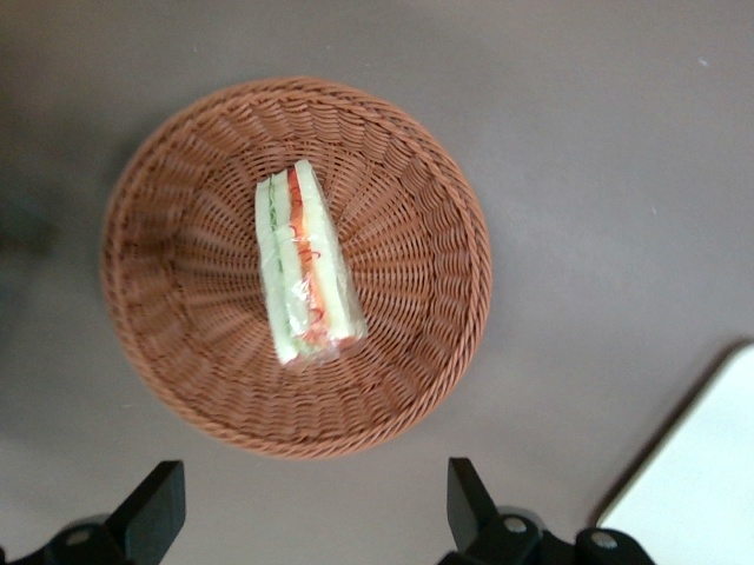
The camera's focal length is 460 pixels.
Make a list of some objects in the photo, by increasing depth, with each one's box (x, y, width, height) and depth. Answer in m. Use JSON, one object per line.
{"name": "wrapped sandwich", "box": [256, 160, 110, 206], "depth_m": 0.314}
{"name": "brown wicker basket", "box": [101, 78, 390, 380], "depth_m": 0.372}
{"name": "white rectangular board", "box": [598, 345, 156, 220], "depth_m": 0.454}

